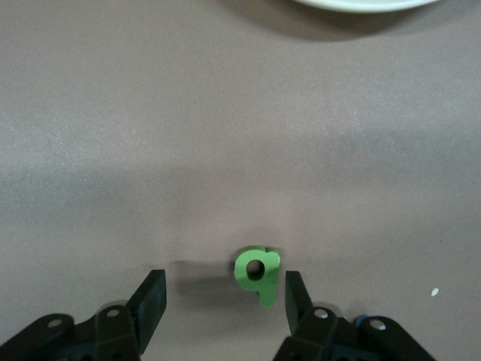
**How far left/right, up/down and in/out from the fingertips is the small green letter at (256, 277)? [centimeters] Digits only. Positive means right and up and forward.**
[+1.8, +1.0, -0.2]

